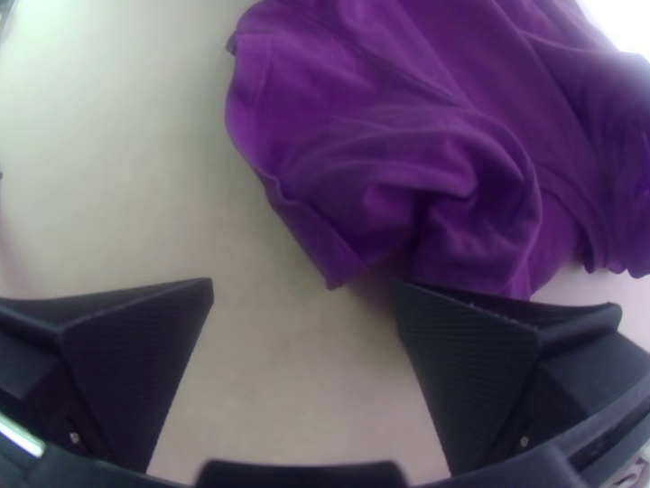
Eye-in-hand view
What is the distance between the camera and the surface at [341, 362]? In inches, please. 6.0 inches
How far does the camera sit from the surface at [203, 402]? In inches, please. 5.7 inches
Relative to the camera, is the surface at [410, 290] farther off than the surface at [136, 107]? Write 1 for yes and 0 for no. 0
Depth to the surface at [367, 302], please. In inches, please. 6.1 inches
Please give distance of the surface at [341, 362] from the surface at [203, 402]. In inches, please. 3.1 inches
